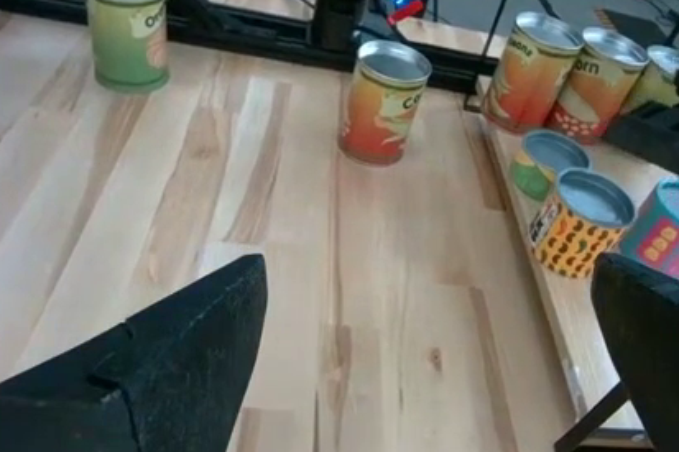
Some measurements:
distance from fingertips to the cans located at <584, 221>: 300 mm
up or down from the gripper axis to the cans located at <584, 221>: down
